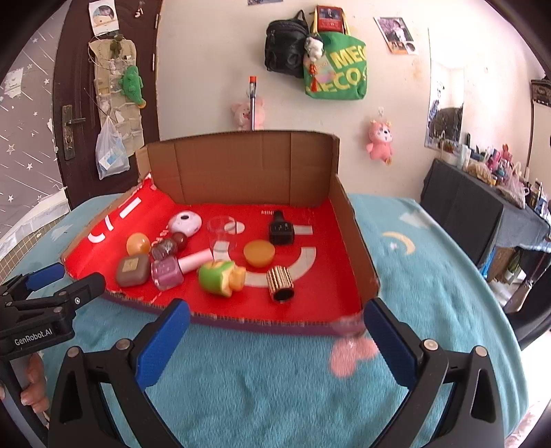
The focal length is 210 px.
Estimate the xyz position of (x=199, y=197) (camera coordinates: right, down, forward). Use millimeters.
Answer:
(-152, -82, 392)

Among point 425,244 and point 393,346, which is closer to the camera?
point 393,346

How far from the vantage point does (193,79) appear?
96.3cm

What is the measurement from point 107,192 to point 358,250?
118.9cm

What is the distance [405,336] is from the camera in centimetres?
6.8

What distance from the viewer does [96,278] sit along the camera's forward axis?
12.2 cm

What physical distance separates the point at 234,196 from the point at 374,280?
0.31m

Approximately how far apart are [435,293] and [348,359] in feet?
0.51

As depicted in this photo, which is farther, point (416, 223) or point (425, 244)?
point (416, 223)

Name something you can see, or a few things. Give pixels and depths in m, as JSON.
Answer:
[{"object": "gold studded cylinder", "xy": [281, 283], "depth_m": 0.200}, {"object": "black gadget", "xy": [281, 230], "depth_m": 0.289}, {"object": "green-and-yellow toy", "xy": [220, 277], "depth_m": 0.193}, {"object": "orange dish", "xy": [259, 253], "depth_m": 0.250}, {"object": "teal blanket", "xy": [276, 372], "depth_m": 0.152}, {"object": "open cardboard tray", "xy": [355, 241], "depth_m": 0.198}]

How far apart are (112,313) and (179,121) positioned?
1362 mm

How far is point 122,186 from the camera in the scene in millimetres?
937

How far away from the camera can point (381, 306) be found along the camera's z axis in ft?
0.30

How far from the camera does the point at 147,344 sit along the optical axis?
6.5cm

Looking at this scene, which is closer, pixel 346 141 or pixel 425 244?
pixel 425 244

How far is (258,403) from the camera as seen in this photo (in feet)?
0.42

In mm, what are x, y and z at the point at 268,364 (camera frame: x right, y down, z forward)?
(-7, 107, 158)

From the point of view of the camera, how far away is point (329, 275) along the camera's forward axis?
23.8 cm
